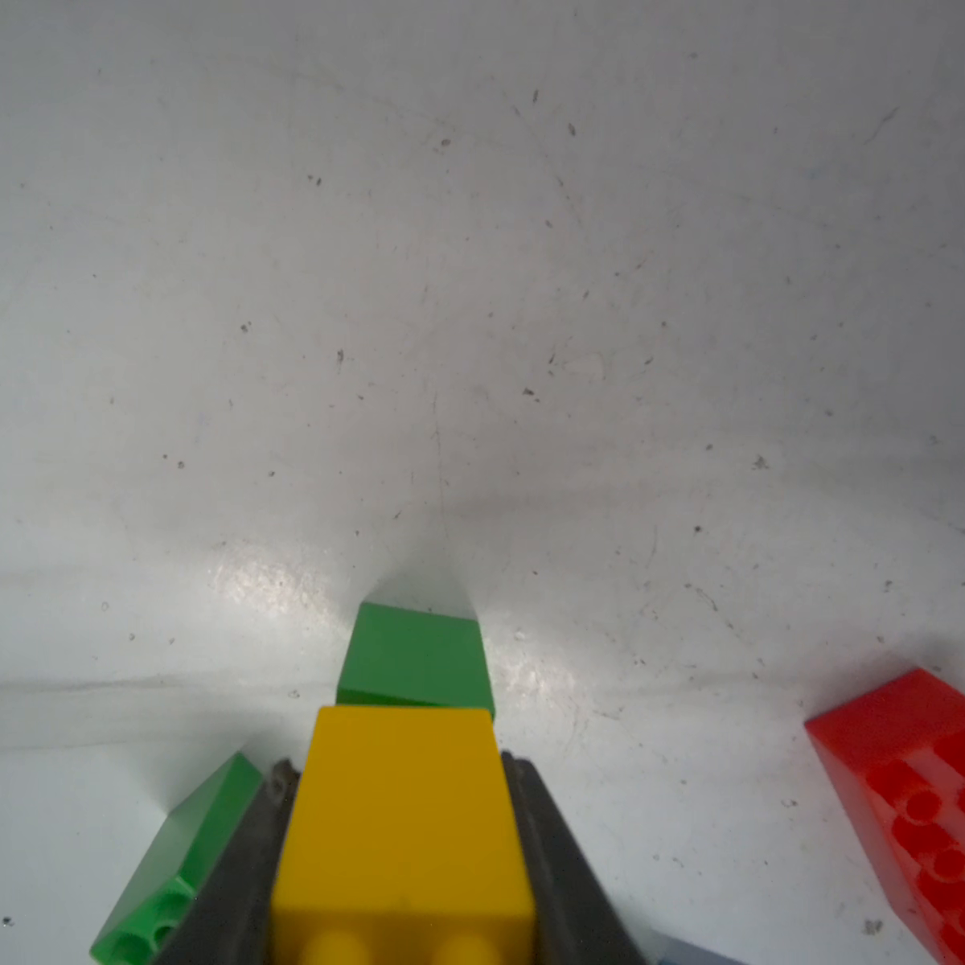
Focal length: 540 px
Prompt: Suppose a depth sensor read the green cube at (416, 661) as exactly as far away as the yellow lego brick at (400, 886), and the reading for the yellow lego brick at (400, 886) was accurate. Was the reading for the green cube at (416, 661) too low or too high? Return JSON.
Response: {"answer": "too low"}

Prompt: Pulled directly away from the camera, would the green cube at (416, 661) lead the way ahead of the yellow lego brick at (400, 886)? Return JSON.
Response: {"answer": "yes"}

